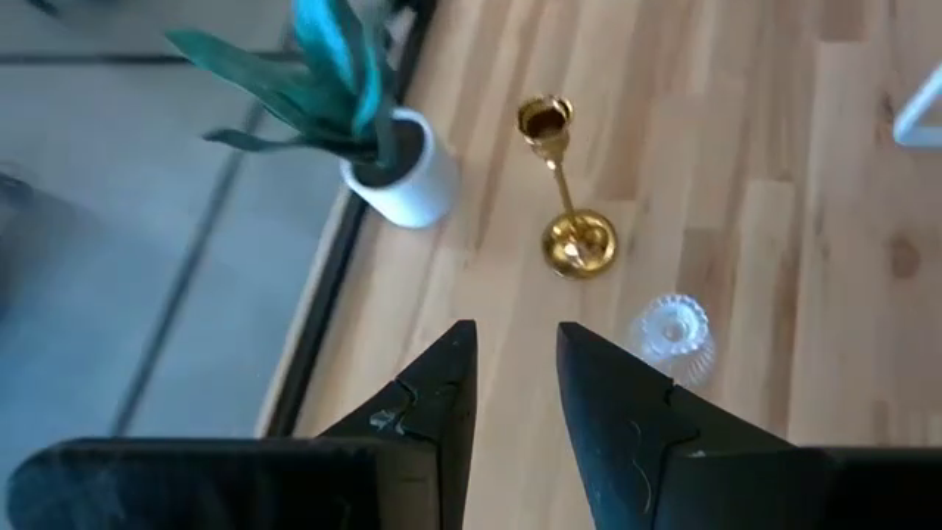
### The gold candle stick holder seen at x=567, y=208 is how far from the camera in inches? Number only.
14.3

### I need to line up with the gold candle stick holder seen at x=567, y=208. How far sideways in inches? Number only. Count left as positive.
-2.4

